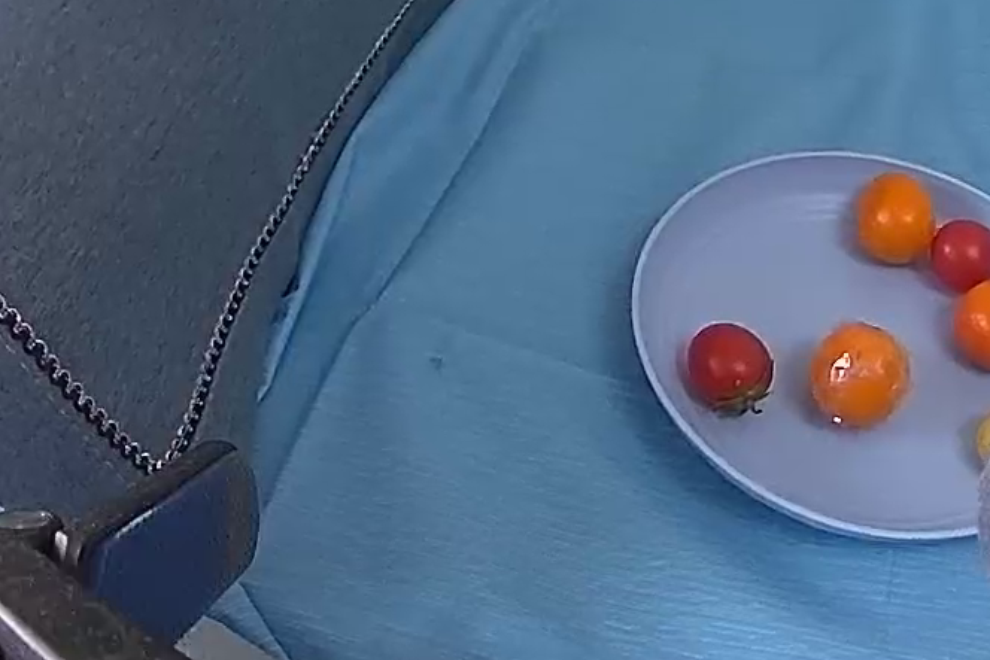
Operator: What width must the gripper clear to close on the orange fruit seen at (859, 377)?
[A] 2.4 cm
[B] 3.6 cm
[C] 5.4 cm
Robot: [B]
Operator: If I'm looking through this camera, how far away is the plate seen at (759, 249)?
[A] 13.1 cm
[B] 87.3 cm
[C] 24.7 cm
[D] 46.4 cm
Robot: [D]
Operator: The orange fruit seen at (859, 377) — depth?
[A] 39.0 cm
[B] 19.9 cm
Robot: [A]
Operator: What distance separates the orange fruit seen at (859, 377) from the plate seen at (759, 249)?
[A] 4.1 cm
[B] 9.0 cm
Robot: [B]
